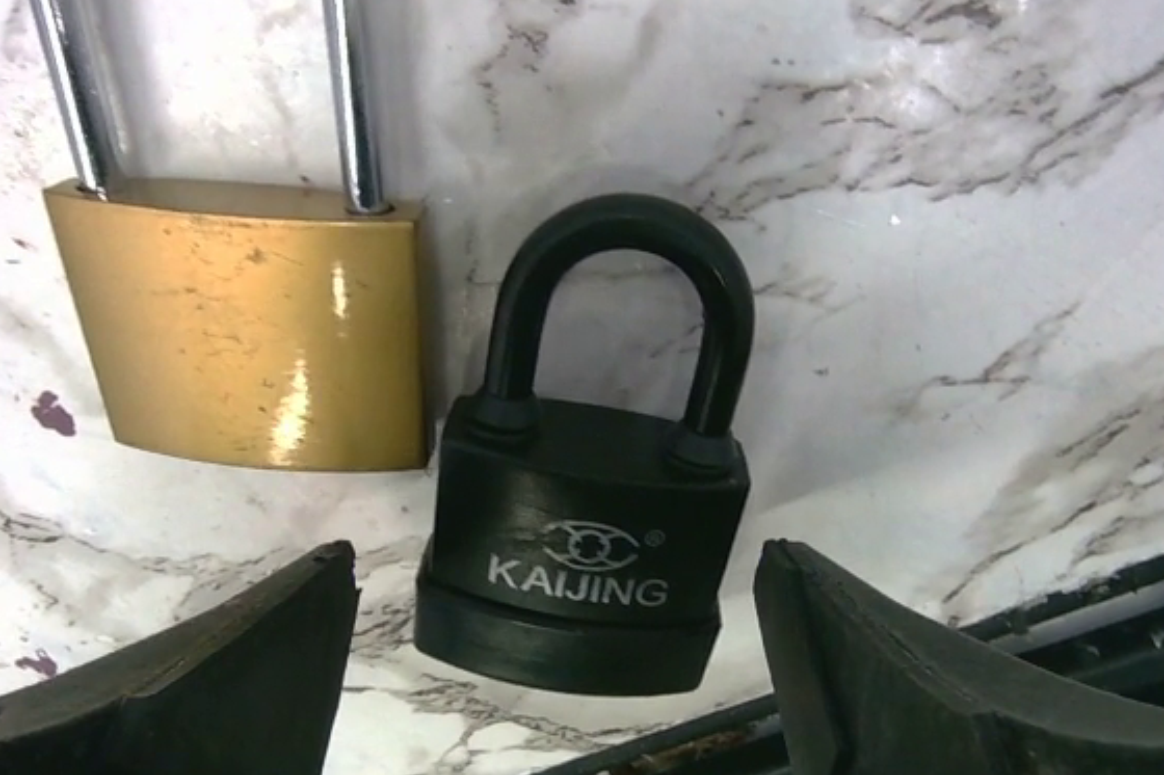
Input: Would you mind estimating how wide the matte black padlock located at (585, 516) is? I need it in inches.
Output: 2.0 in.
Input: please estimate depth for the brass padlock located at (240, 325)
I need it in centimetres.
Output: 12.6 cm.
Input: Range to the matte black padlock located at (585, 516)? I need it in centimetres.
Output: 13.3 cm.
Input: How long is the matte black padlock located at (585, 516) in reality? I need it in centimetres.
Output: 8.7 cm.
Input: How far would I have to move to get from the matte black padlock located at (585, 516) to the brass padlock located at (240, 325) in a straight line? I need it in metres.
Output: 0.062 m.
